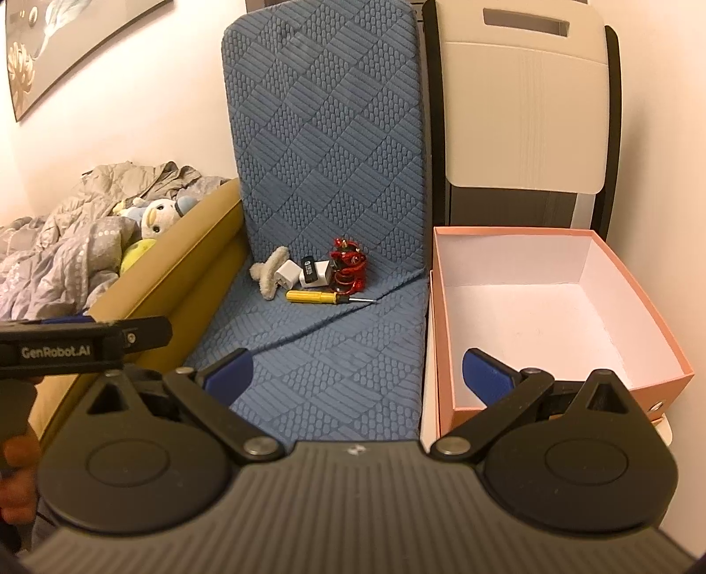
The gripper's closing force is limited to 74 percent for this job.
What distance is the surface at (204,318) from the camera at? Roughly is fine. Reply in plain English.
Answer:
51 cm.
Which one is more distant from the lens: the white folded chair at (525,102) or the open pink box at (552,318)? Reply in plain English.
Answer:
The open pink box is farther.
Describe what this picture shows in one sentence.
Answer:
An open gripper faces a blue quilted surface with a few small items on it, beside an empty pink-edged box and a bed with rumpled covers.
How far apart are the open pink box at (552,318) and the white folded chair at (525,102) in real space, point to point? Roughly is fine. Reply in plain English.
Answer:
Straight line: 34 cm.
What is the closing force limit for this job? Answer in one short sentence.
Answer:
The closing force is limited to 74 percent.
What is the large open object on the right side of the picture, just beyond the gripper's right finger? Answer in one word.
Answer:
Box
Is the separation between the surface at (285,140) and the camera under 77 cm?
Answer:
Yes.
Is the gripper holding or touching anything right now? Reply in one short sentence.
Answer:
The gripper's jaws are open and not holding anything.
